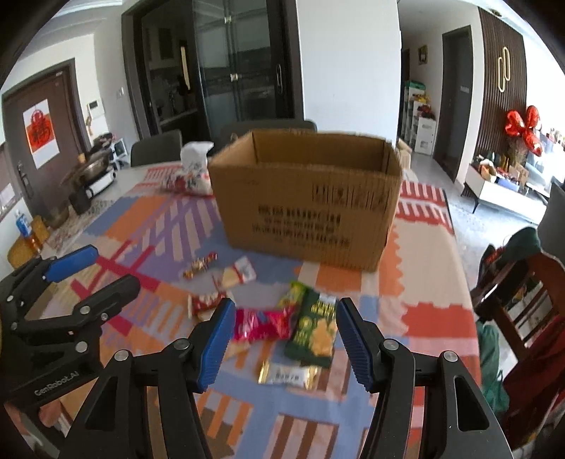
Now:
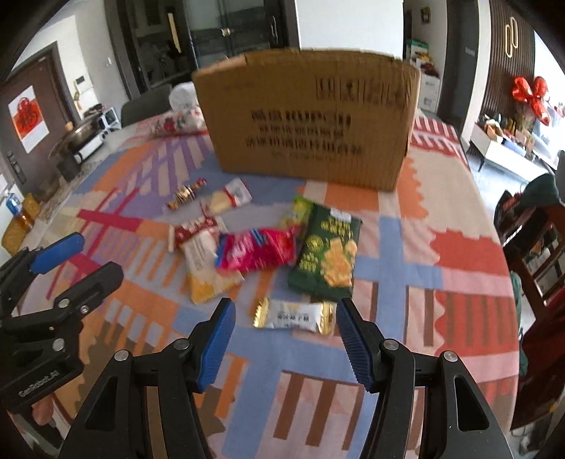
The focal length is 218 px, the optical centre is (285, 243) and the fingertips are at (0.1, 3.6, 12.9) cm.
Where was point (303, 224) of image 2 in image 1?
[298, 304]
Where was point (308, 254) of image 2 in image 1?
[300, 331]
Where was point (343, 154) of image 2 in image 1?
[333, 245]
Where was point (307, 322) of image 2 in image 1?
[297, 380]
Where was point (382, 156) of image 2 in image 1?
[366, 247]
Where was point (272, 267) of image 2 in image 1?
[272, 339]
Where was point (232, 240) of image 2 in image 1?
[242, 317]
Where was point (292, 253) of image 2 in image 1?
[288, 331]
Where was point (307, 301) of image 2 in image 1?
[297, 365]
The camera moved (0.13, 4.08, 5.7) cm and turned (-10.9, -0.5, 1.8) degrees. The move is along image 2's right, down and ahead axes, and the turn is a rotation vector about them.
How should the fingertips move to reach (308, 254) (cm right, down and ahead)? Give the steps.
In image 1: (300, 331)
Lens distortion: too large to triangulate
Depth ≈ 17.1 cm
Right of the camera = (x - centre x) × depth / focal length = (308 - 285) × 17.1 / 218 = 1.8 cm
Down from the camera = (y - centre y) × depth / focal length = (254 - 243) × 17.1 / 218 = 0.9 cm
From the fingertips = (right, down, depth) - fingertips = (1.8, 0.9, 17.1) - (0.1, 3.6, 12.9) = (1.7, -2.7, 4.2) cm
Between the fingers? no
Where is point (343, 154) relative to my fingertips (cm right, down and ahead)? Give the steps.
In image 1: (333, 245)
Lens distortion: too large to triangulate
Depth ≈ 21.0 cm
Right of the camera ≈ 6.0 cm
Down from the camera ≈ -9.3 cm
From the fingertips = (right, down, depth) - fingertips = (6.0, -9.3, 21.0) - (0.1, 3.6, 12.9) = (5.9, -12.9, 8.1) cm
Between the fingers? no
